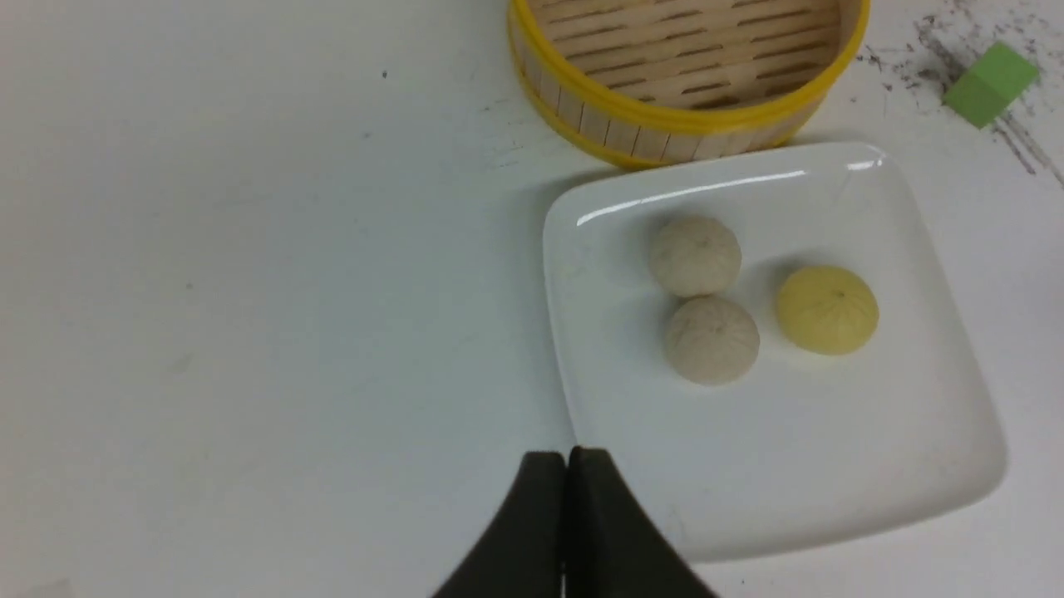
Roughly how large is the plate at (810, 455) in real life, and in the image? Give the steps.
Actual size ≈ 24.0 cm
Edge pixels: (566, 395), (954, 307)
Apparent size = sqrt((954 - 566)^2 + (395 - 307)^2) = 398 px
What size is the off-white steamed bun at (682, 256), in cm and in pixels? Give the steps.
Actual size ≈ 5.1 cm
Edge pixels: (651, 256), (741, 256)
Apparent size = 741 - 651 = 90 px
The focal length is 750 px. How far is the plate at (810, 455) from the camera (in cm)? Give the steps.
Depth = focal length * actual size / apparent size = 750 * 24.0 / 398 = 45.2 cm
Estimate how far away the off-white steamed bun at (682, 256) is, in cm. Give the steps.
Depth = focal length * actual size / apparent size = 750 * 5.1 / 90 = 42.5 cm
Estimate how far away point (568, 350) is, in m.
0.440
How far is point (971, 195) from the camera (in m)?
0.493
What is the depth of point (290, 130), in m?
0.494
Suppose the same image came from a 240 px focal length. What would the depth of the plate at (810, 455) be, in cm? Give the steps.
Depth = focal length * actual size / apparent size = 240 * 24.0 / 398 = 14.5 cm
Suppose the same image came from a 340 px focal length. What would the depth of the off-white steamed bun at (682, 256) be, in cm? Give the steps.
Depth = focal length * actual size / apparent size = 340 * 5.1 / 90 = 19.3 cm
